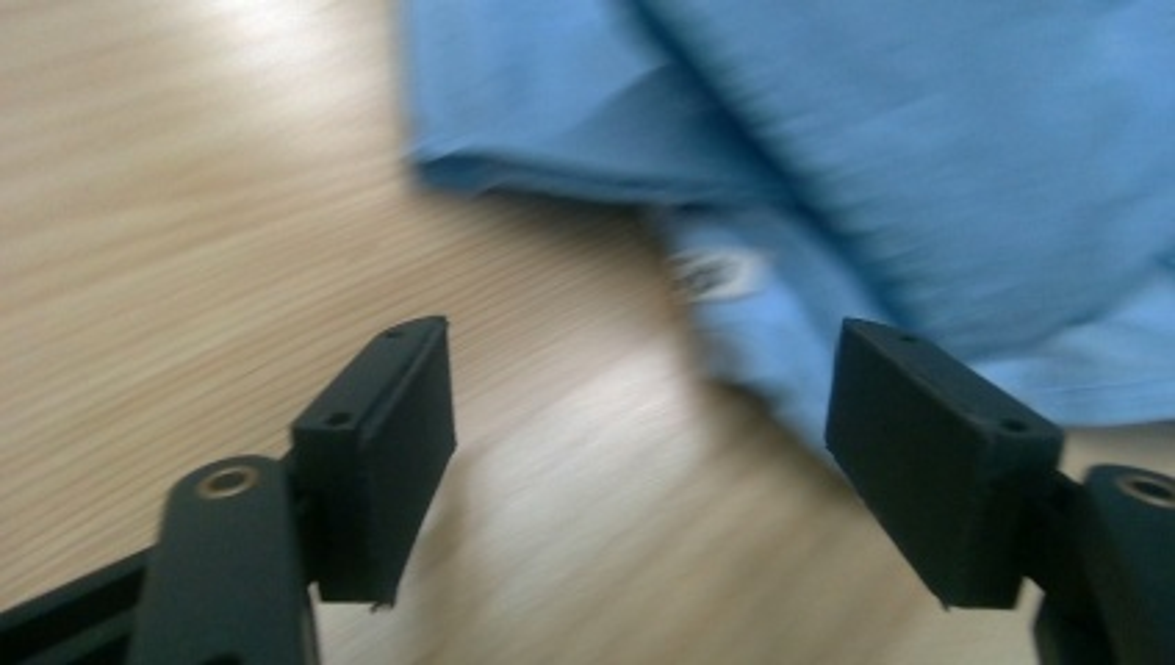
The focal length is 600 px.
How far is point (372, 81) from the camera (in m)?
0.18
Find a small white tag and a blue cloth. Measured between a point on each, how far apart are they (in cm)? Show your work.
Small white tag: pixel (716, 272), depth: about 14.5 cm
Blue cloth: pixel (915, 148), depth: about 14.2 cm
Difference in the image plane: about 5.6 cm
Depth difference = 14.5 - 14.2 = 0.3 cm
Total distance = sqrt(difference in the image plane^2 + depth difference^2) = sqrt(5.6^2 + 0.3^2) = 5.6 cm
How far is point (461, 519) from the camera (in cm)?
11.7
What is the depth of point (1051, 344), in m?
0.14
